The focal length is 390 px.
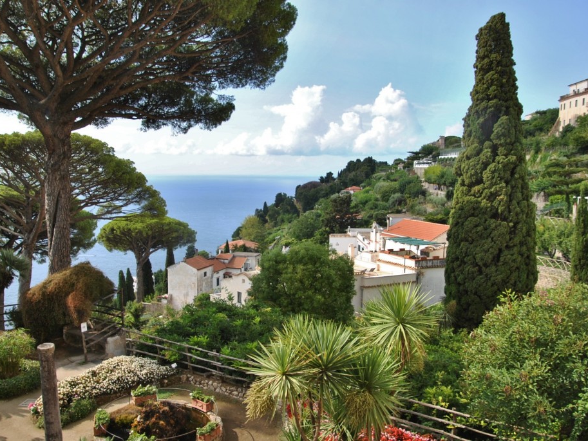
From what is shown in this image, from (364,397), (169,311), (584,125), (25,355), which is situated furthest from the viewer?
(584,125)

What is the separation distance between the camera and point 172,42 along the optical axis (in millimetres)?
8972

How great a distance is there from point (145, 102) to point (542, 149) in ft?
128

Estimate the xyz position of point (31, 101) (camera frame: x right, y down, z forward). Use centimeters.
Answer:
(-564, -256, 823)

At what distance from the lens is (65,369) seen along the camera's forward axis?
7204mm

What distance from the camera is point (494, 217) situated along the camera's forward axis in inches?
543

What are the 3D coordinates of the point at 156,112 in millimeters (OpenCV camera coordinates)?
(-3928, -3059, 11005)

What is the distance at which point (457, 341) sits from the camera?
31.6ft

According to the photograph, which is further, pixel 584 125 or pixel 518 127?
pixel 584 125

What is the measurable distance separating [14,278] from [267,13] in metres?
8.82

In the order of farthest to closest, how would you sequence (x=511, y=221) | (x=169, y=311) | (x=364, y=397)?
(x=511, y=221) → (x=169, y=311) → (x=364, y=397)

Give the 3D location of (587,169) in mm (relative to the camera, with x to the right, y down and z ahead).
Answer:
(21425, -3717, 29378)

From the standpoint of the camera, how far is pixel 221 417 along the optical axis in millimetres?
5840

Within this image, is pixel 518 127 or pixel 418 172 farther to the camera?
pixel 418 172

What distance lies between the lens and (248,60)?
10.1 m

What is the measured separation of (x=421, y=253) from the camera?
838 inches

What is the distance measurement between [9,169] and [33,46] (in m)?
6.06

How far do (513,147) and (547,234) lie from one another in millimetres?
10775

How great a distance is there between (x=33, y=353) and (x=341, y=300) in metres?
9.51

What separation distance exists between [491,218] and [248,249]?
33.3 metres

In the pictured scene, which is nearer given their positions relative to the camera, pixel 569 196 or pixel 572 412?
pixel 572 412

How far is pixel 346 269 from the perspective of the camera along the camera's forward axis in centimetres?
1493

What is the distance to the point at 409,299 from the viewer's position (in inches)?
231
